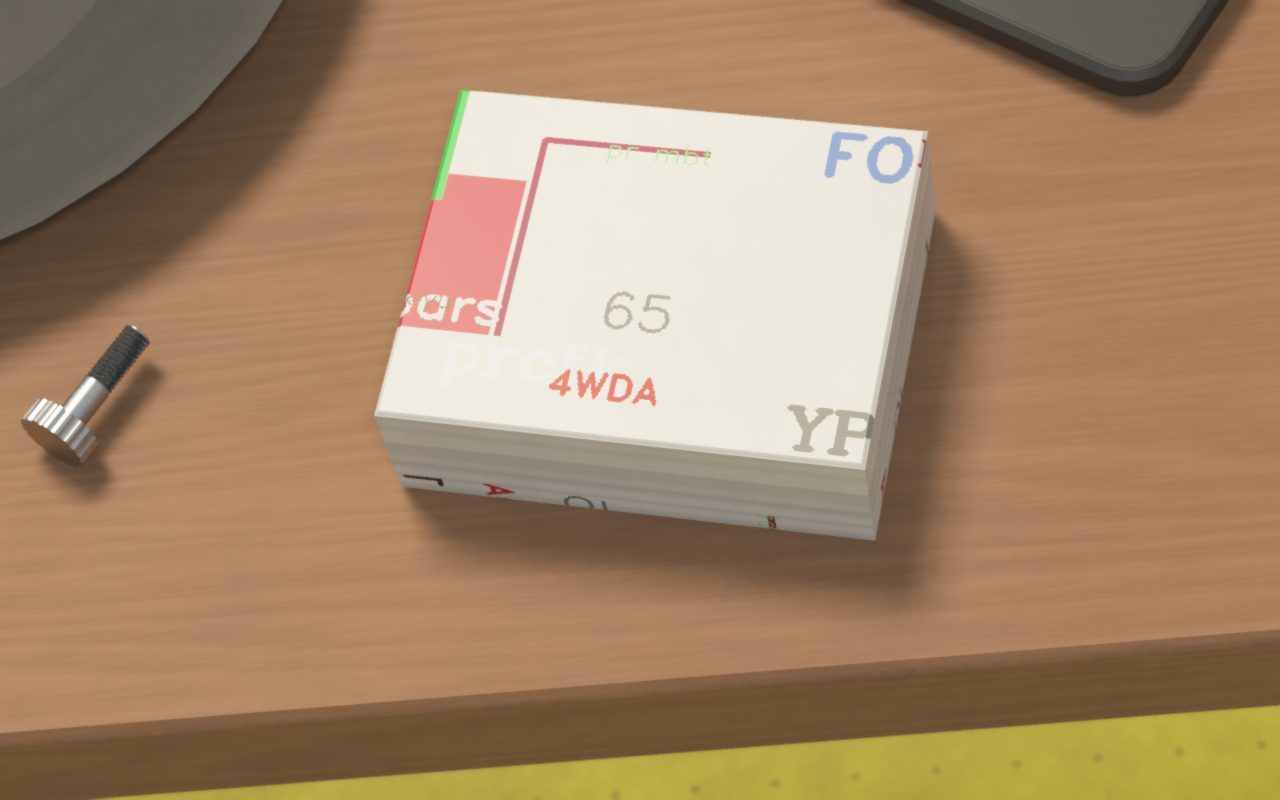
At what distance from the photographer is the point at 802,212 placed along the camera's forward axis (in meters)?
0.644

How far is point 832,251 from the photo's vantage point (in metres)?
0.639

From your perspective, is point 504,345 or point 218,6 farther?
point 218,6

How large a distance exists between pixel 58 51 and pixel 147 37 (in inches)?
0.86

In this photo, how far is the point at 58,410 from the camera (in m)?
0.659

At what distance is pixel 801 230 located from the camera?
642 millimetres

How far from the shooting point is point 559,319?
2.096 ft

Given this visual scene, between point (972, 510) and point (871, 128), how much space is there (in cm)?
7.3

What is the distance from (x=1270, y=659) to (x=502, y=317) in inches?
5.95

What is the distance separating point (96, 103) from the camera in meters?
0.696

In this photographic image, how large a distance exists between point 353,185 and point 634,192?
0.071m

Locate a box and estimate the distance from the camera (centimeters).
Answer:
(662, 313), 63.7 centimeters

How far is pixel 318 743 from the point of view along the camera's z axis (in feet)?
2.119

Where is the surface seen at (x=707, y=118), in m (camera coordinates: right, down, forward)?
(0.013, -0.053, 0.657)

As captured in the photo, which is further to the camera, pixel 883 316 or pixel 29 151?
pixel 29 151

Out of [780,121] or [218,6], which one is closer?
[780,121]

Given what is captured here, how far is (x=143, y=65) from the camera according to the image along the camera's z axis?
69.9 cm

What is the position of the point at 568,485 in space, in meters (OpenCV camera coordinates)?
(-0.013, 0.016, 0.644)
